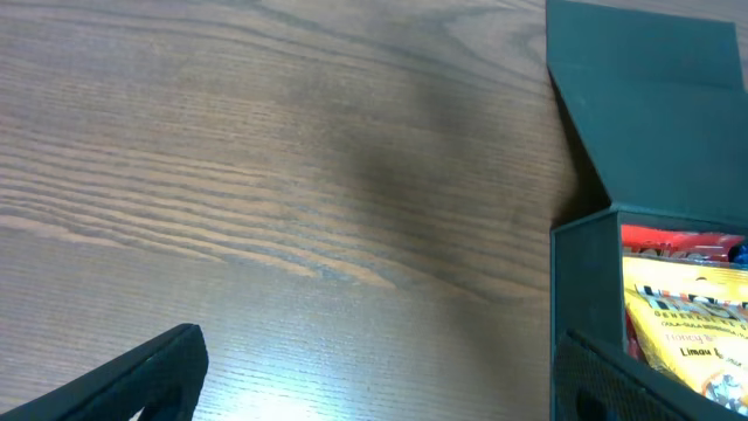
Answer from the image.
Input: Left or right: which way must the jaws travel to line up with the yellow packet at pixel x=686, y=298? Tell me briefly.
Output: right
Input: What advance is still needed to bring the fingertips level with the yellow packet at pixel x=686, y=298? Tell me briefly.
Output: Looks like 13.0 cm.
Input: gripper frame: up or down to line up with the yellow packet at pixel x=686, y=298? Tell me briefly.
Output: Go down.
